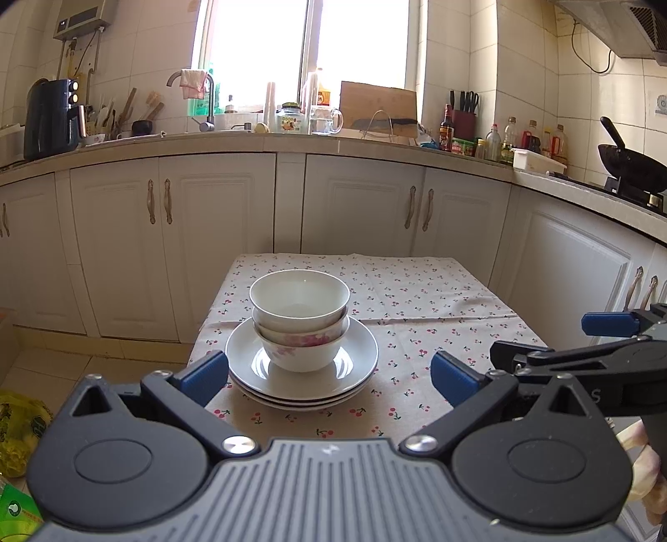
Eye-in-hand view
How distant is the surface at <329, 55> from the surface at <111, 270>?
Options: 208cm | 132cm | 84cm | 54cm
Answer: 132cm
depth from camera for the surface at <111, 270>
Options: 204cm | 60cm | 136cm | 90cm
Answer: 90cm
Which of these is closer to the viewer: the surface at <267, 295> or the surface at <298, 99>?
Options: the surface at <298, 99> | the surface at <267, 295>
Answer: the surface at <267, 295>
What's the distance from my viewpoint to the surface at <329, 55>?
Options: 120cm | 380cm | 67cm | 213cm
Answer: 120cm
